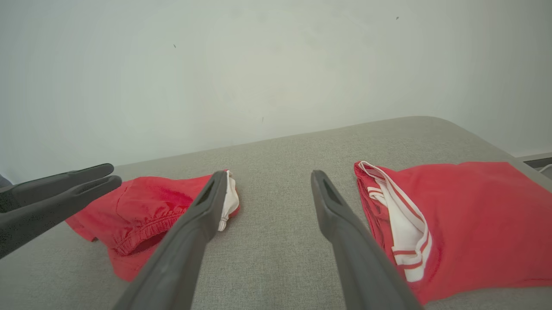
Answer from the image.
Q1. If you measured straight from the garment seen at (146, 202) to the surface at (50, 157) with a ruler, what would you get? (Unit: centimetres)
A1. 79.1 cm

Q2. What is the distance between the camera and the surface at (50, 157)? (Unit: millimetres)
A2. 723 mm

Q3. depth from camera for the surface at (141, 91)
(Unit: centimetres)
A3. 59.7 cm

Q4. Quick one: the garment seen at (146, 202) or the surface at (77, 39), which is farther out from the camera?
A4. The surface at (77, 39)

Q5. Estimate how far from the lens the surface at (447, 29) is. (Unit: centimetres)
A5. 50.2 cm

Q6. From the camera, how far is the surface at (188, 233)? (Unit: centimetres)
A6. 7.0 cm

